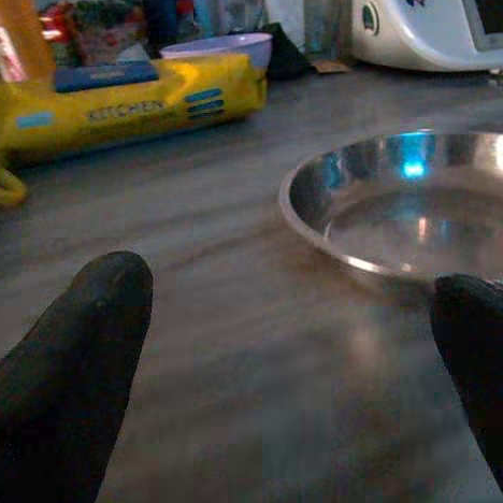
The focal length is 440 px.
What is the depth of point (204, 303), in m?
0.187
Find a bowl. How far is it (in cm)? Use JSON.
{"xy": [256, 44], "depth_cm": 49.5}
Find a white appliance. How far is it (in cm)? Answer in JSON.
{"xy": [420, 33], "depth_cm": 44.8}
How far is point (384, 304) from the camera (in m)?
0.173
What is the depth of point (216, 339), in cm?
16.7
